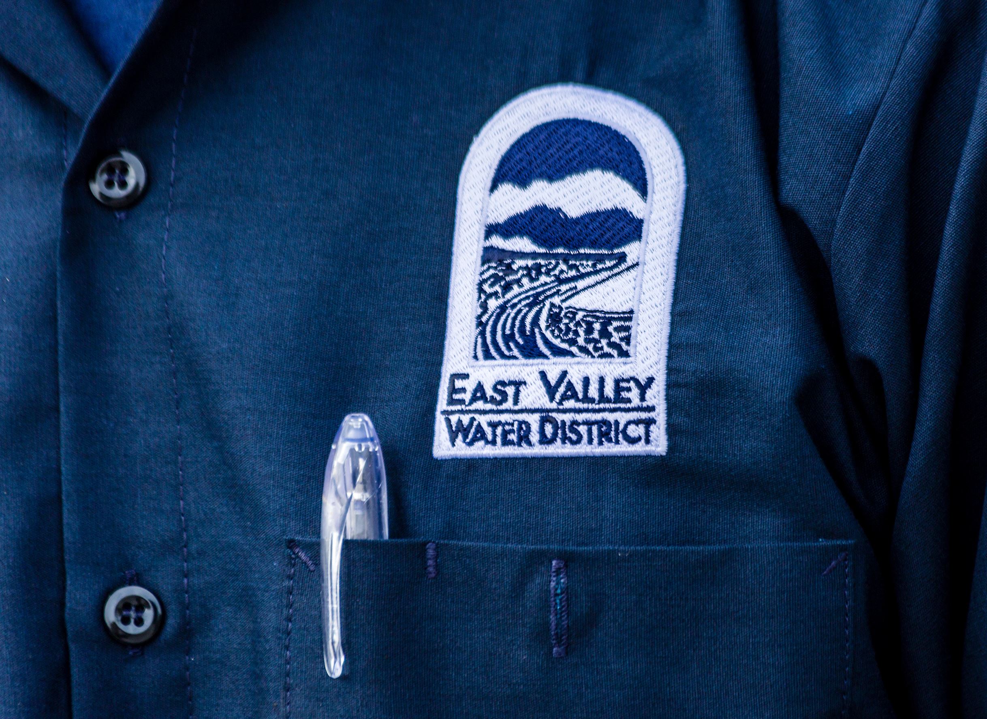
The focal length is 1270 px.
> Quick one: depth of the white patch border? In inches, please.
10.2
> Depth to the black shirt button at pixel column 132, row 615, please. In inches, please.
10.2
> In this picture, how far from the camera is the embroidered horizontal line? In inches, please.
10.0
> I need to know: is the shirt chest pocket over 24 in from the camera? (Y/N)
N
